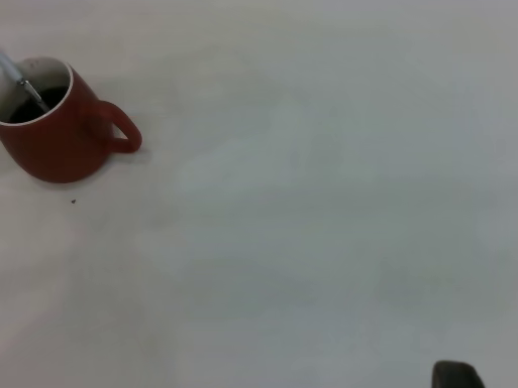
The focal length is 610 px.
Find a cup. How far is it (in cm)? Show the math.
Pixel: (66, 144)
Opposite edges: (20, 167), (89, 87)
Apparent span = √((89 − 20)² + (167 − 87)²) = 106 px
Real span ≈ 9.9 cm
Depth = focal length × real span / apparent span = 610 × 9.9 / 106 = 57.0 cm
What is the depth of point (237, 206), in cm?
56.0
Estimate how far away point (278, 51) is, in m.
0.649
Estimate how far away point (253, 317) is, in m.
0.507
